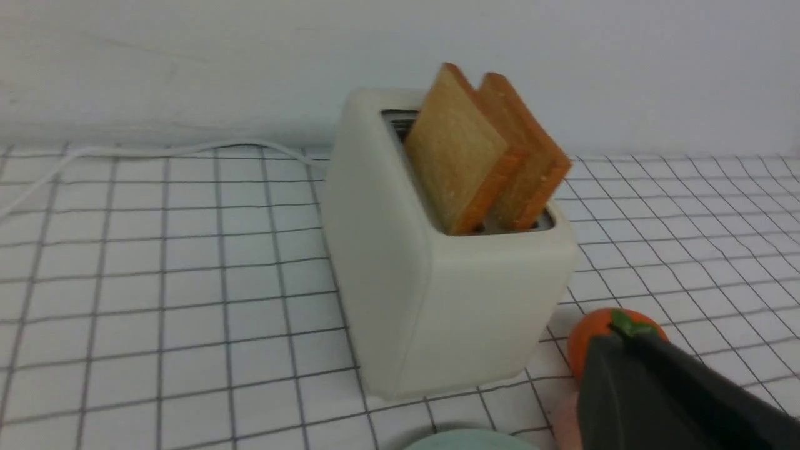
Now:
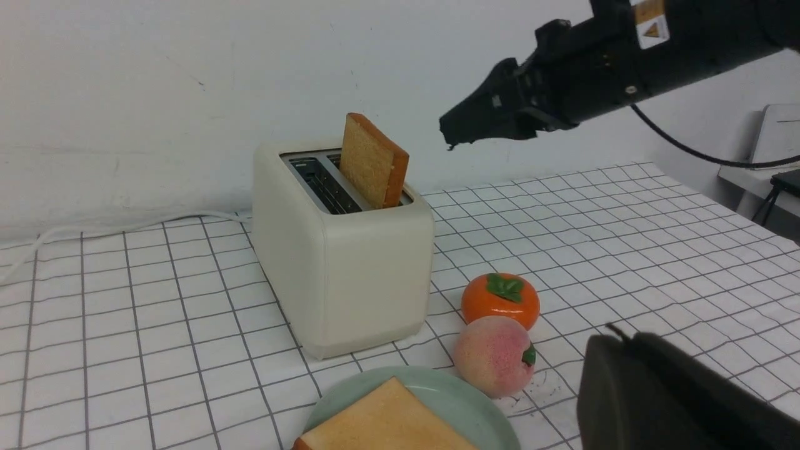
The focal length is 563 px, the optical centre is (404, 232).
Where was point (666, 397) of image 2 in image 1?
on the gripper
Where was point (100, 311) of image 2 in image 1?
[121, 272]
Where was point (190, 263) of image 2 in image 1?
[240, 215]
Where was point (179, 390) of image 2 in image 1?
[201, 415]
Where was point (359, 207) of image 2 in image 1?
[481, 221]
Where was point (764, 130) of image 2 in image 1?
out of view
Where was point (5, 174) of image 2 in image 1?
[22, 66]
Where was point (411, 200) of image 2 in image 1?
[552, 222]
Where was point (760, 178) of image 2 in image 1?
out of view
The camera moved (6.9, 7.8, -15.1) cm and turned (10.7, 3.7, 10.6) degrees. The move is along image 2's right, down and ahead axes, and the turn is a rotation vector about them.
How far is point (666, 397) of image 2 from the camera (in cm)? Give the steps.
Same point in image 1: it moves with the camera, so can't triangulate
Depth by eye ≈ 9.2 cm
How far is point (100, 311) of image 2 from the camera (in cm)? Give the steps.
Same point in image 1: (121, 272)
Lens distortion: small
Without the rotation = (121, 272) rotated by (-10.7, -3.7, -10.6) degrees = (84, 443)
Parallax in y = 443 − 311 = 132 px
Pixels from centre = 443 − 232 = 211 px
Depth = (focal length × move down − pixels from centre × move ahead) ÷ parallax = (563 × 7.8 − 211 × (-15.1)) ÷ 132 = (4391.4 − (-3186.1)) ÷ 132 = 7577.5 ÷ 132 = 57.4 cm
